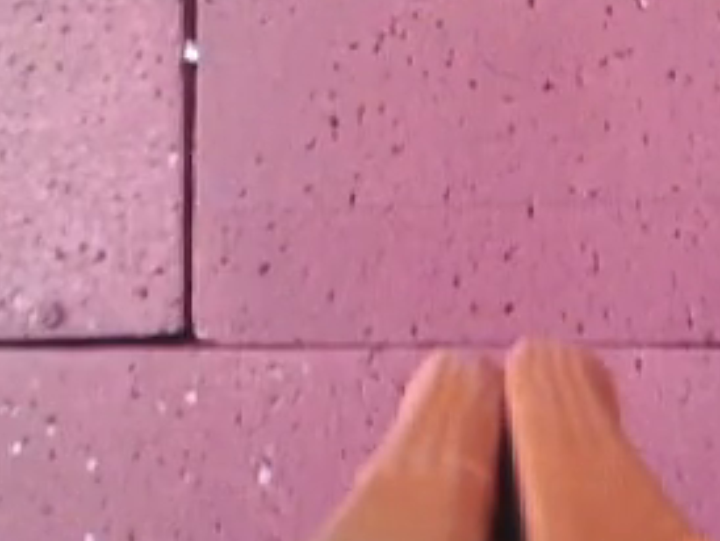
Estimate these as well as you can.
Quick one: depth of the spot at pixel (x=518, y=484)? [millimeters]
In this image, the depth of the spot at pixel (x=518, y=484) is roughly 96 millimeters.
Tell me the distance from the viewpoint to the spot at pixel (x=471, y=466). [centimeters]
Relative to the camera, the spot at pixel (x=471, y=466) sits at a depth of 9.5 centimeters.
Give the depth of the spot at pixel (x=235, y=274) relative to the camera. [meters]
The camera is separated from the spot at pixel (x=235, y=274) by 0.267 meters.
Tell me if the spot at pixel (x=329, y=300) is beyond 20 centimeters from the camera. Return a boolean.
True
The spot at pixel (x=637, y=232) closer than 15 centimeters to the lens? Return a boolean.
False
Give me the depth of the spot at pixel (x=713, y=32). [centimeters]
Measured from the camera, the spot at pixel (x=713, y=32) is 24.3 centimeters away.
